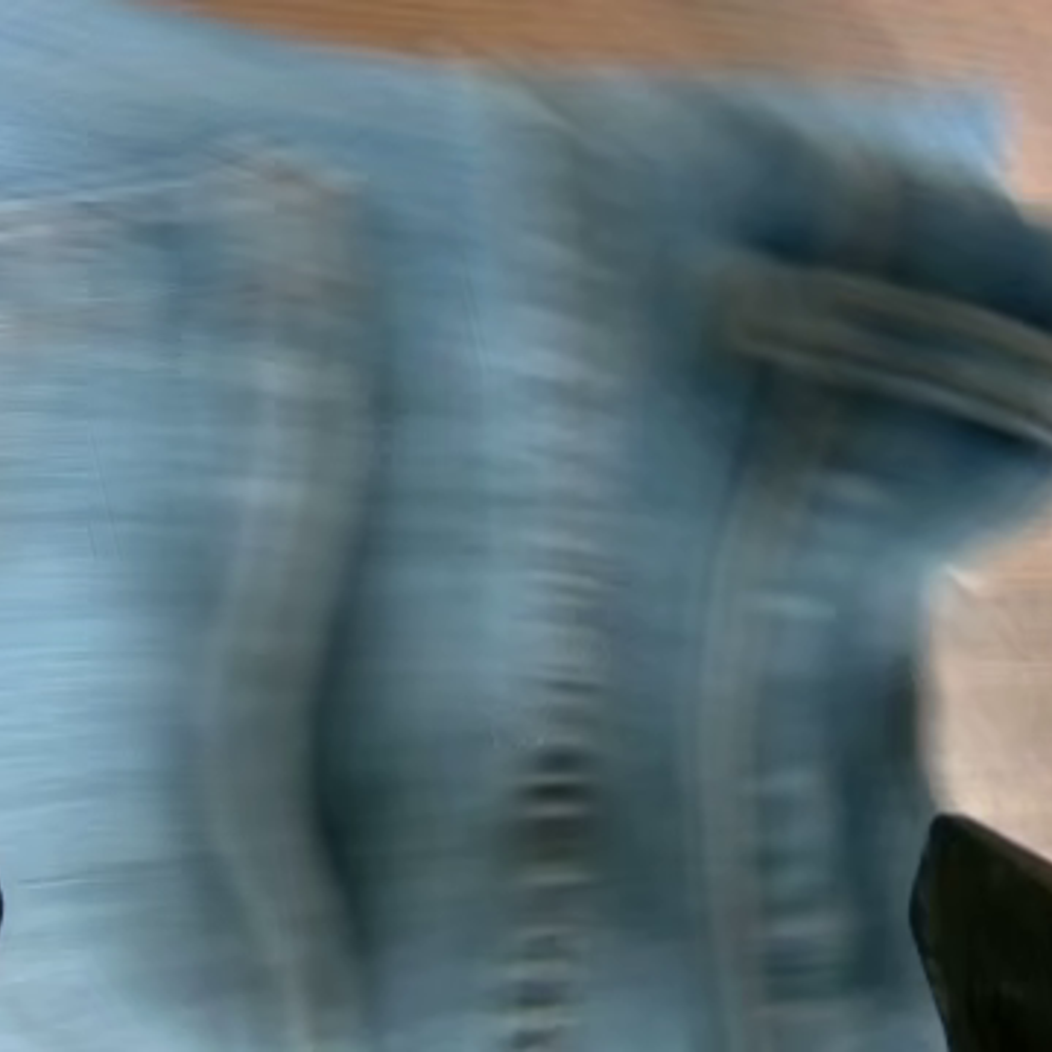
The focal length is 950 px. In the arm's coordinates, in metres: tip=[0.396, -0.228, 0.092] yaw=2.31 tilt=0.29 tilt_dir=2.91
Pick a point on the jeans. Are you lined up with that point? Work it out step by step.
Jeans: pixel (270, 463)
Going straight down, the gripper lands at: (340, 558)
Error right in the picture ≈ -0.013 m
Error up in the picture ≈ 0.020 m
Picture right, in the arm's axes = (cos(yaw), sin(yaw)) = (cos(2.31), sin(2.31)) = (-0.674, 0.739)
Picture up, in the arm's axes = (-sin(yaw), cos(yaw)) = (-0.739, -0.674)
Move = error right × picture right + error up × picture up = -0.013 × (-0.674, 0.739) + 0.020 × (-0.739, -0.674) = (-0.006, -0.023) m
New position = tip + move = (0.396, -0.228) + (-0.006, -0.023) = (0.390, -0.251) m
Length of the move = √((-0.006)² + (-0.023)²) = 0.024 m
Lined up (within 0.02 m)? 0.024 ≥ 0.02, so no
